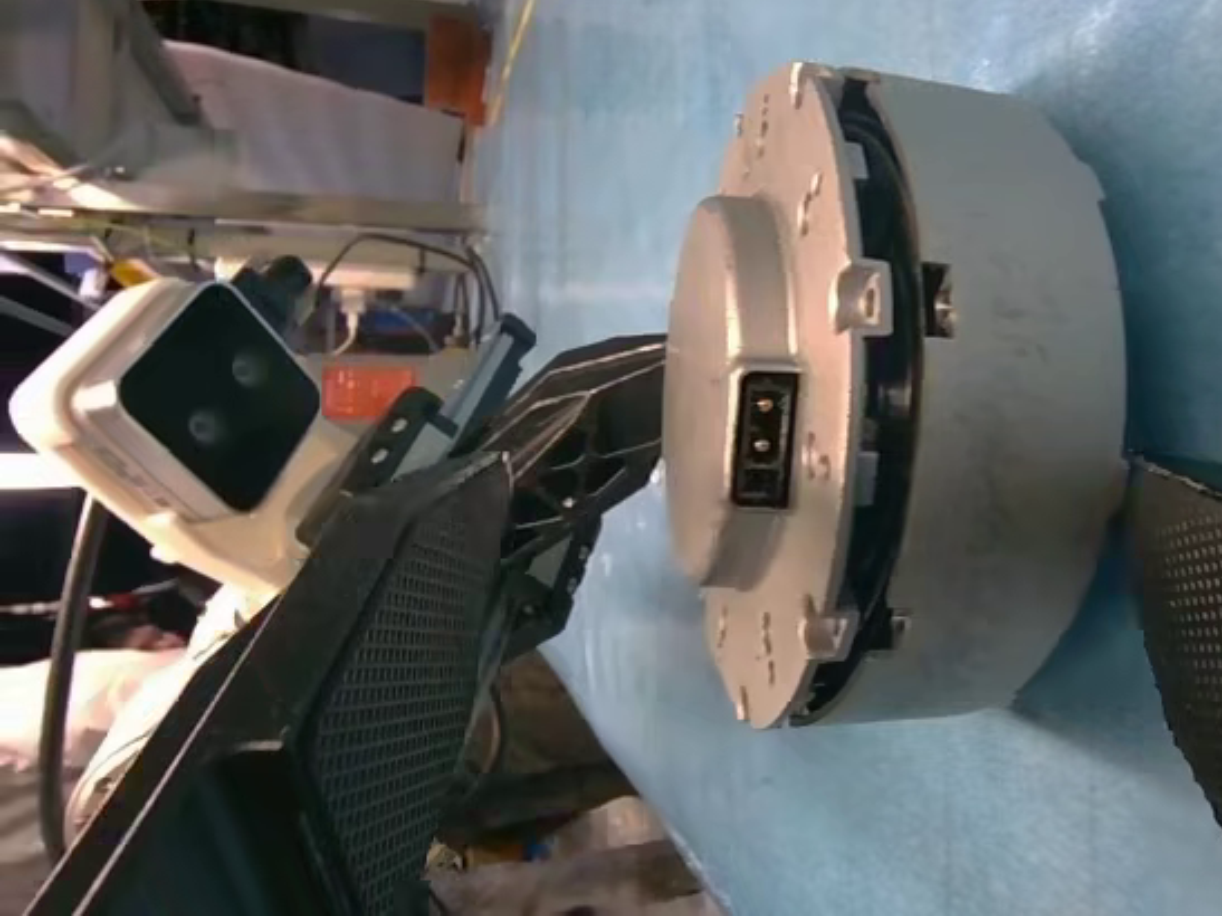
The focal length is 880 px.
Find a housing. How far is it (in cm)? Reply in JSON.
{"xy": [1017, 405], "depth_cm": 9.1}
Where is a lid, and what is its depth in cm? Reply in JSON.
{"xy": [771, 405], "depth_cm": 9.4}
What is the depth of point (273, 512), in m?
0.194
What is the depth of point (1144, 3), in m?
0.112
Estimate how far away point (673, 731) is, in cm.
28.3
